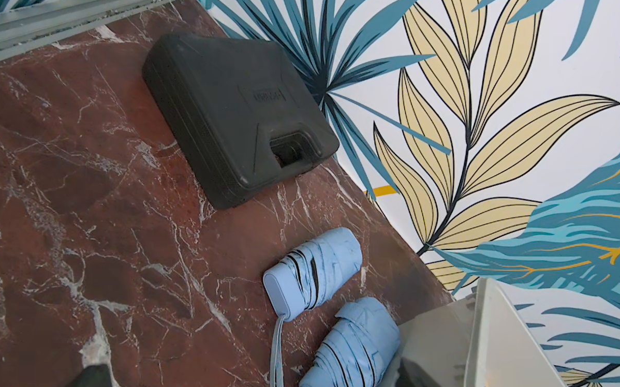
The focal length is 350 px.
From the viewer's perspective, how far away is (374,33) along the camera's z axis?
547 millimetres

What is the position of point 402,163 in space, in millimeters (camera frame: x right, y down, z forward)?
(156, -52, 652)

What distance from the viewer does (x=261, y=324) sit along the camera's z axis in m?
0.363

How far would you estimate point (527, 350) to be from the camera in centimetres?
48.3

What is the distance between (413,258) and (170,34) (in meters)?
0.547

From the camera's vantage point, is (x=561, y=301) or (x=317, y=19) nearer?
(x=317, y=19)

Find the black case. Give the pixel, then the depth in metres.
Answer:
[233,113], 0.370 metres

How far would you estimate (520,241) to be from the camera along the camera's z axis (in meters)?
0.686

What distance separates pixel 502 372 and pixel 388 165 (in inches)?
12.66

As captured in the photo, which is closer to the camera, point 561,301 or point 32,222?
point 32,222

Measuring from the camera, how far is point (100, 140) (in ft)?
1.011

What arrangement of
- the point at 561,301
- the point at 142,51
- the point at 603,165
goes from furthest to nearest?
the point at 561,301, the point at 603,165, the point at 142,51

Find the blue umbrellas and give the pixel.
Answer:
[319, 269]

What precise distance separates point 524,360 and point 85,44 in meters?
0.626

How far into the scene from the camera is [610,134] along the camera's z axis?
1.853ft

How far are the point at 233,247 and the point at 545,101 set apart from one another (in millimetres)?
484

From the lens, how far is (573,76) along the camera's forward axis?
0.533 meters

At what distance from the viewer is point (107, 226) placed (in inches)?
11.05

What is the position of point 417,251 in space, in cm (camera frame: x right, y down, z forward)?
(20.5, 10.5, 74.5)
